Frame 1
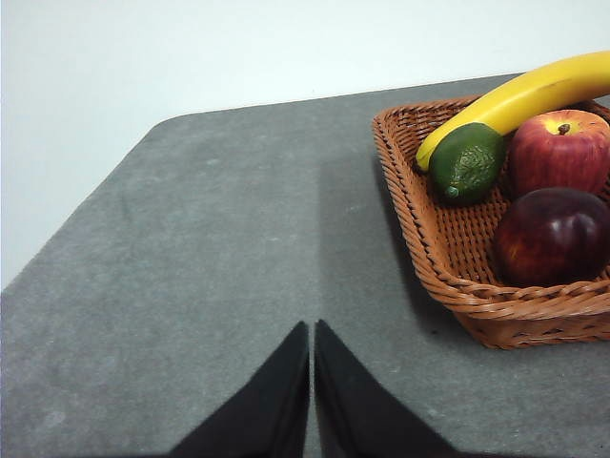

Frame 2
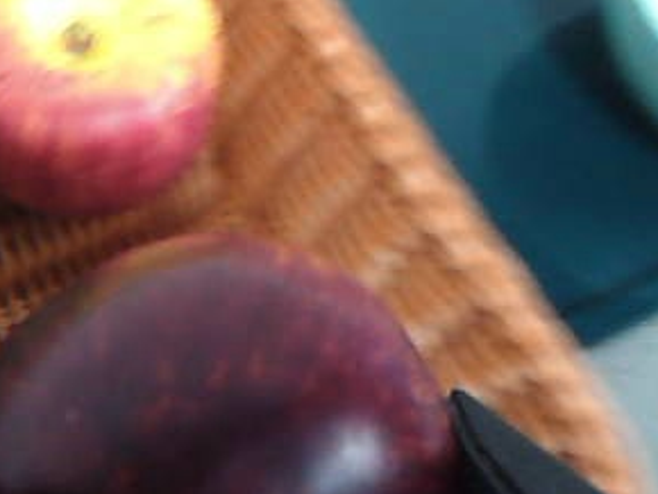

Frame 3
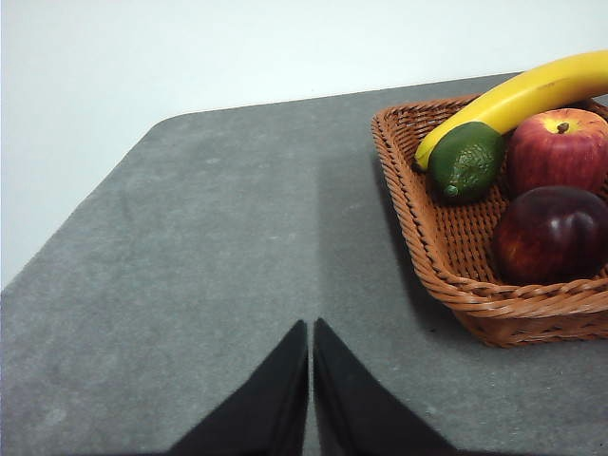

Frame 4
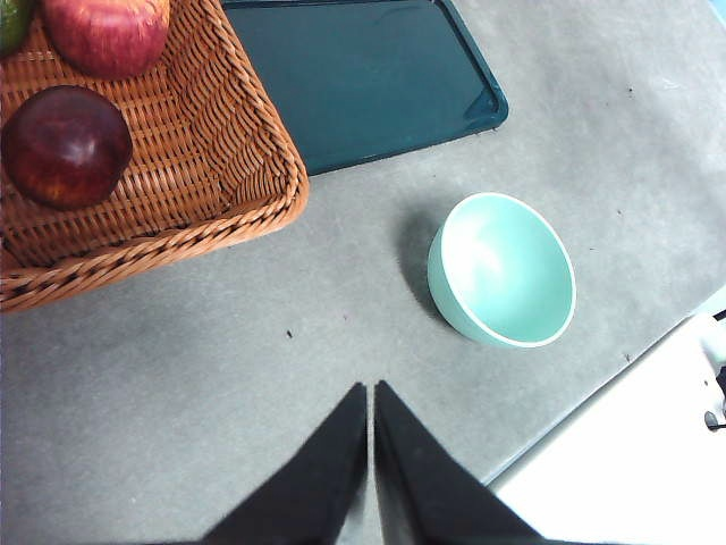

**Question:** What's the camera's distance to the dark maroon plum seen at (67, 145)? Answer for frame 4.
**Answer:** 25.6 centimetres

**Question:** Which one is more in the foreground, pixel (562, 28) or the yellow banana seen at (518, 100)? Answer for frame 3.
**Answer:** The yellow banana seen at (518, 100)

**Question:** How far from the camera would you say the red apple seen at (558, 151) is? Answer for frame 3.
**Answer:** 29.8 centimetres

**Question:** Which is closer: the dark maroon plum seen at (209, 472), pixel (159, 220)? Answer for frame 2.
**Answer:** The dark maroon plum seen at (209, 472)

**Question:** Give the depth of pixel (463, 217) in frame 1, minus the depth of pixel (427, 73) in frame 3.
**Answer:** -32.3 centimetres

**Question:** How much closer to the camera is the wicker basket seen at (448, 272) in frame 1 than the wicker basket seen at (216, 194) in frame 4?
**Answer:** 12.7 centimetres

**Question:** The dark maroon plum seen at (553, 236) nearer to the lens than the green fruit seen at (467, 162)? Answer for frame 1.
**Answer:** Yes

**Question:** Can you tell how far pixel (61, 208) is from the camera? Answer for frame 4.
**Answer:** 28.3 centimetres

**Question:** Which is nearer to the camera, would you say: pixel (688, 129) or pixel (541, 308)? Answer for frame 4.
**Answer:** Pixel (541, 308)

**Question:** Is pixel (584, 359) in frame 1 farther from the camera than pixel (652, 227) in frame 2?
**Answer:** No

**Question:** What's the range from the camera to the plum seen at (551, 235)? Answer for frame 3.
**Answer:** 24.0 centimetres

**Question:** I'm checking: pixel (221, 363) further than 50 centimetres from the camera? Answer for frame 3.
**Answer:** No

